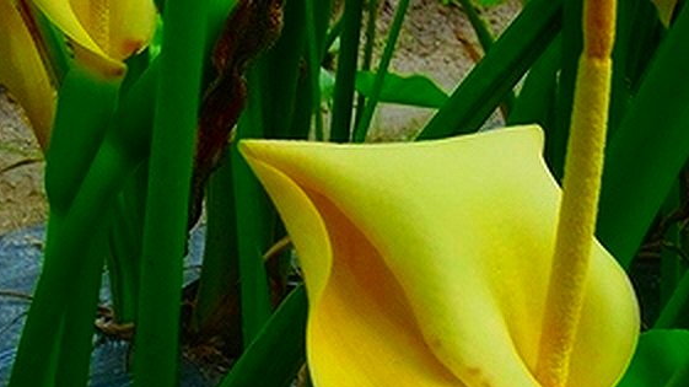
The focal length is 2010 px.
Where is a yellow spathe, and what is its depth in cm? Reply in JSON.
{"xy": [455, 259], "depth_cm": 63.6}
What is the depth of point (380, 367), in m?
0.612
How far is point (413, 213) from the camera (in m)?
0.628
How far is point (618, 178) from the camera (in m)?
0.738
